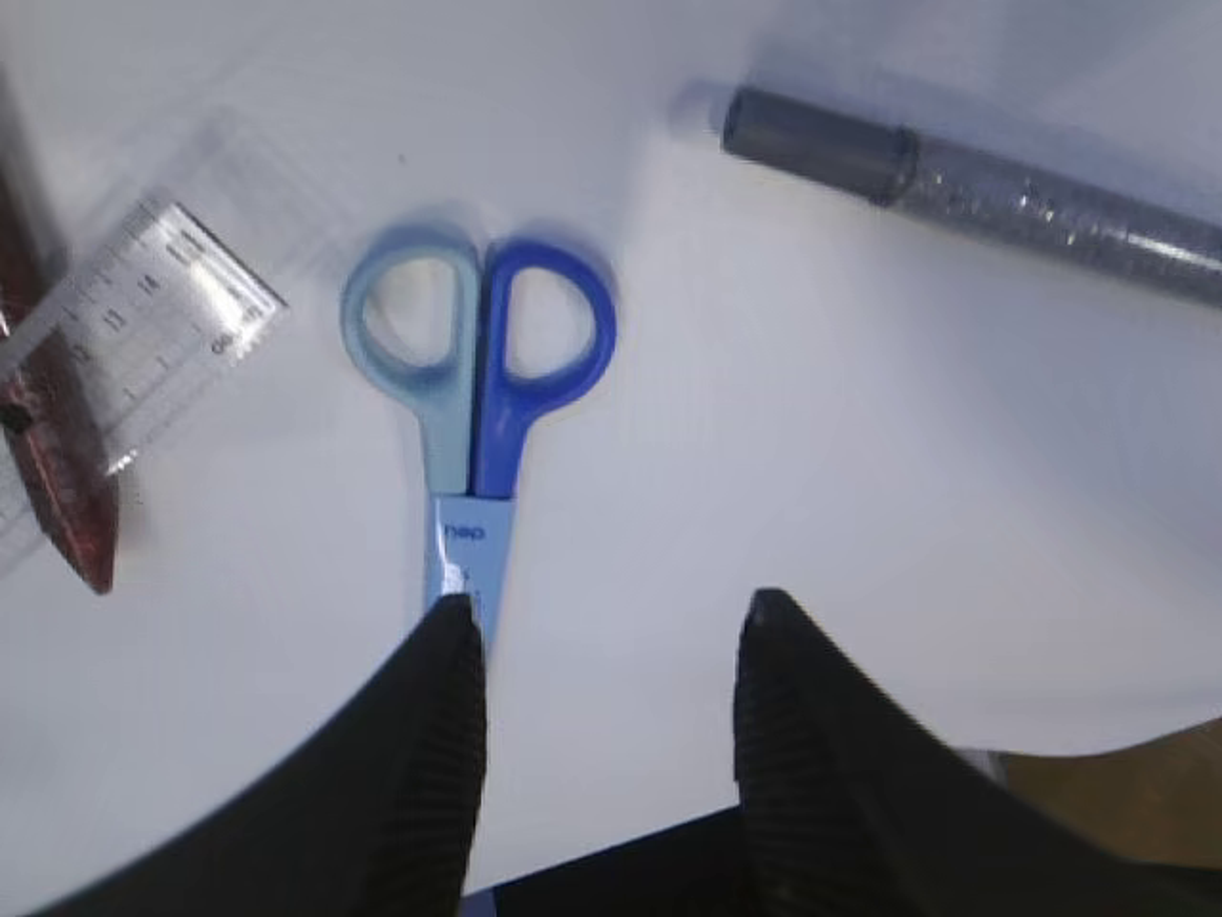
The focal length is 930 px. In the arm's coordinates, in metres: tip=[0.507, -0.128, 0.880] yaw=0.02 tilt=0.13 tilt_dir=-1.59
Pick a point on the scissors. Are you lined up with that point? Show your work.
Scissors: pixel (478, 409)
Spot straight below the gripper: (599, 340)
Error right in the image ≈ -0.025 m
Error up in the image ≈ -0.014 m
Image right, in the arm's axes = (cos(yaw), sin(yaw)) = (cos(0.02), sin(0.02)) = (1.000, 0.020)
Image up, in the arm's axes = (-sin(yaw), cos(yaw)) = (-0.020, 1.000)
Move = error right × image right + error up × image up = -0.025 × (1.000, 0.020) + (-0.014) × (-0.020, 1.000) = (-0.025, -0.015) m
Target = tip + move = (0.507, -0.128) + (-0.025, -0.015) = (0.482, -0.143) m
Distance to move = √((-0.025)² + (-0.015)²) = 0.029 m
Lined up (within 0.02 m)? 0.029 ≥ 0.02, so no
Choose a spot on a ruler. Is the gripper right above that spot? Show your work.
Ruler: pixel (159, 314)
Spot straight below the gripper: (599, 340)
Error right in the image ≈ -0.080 m
Error up in the image ≈ 0.011 m
Image right, in the arm's axes = (cos(yaw), sin(yaw)) = (cos(0.02), sin(0.02)) = (1.000, 0.020)
Image up, in the arm's axes = (-sin(yaw), cos(yaw)) = (-0.020, 1.000)
Move = error right × image right + error up × image up = -0.080 × (1.000, 0.020) + 0.011 × (-0.020, 1.000) = (-0.080, 0.009) m
Target = tip + move = (0.507, -0.128) + (-0.080, 0.009) = (0.427, -0.119) m
Distance to move = √((-0.080)² + 0.009²) = 0.081 m
Lined up (within 0.02 m)? 0.081 ≥ 0.02, so no
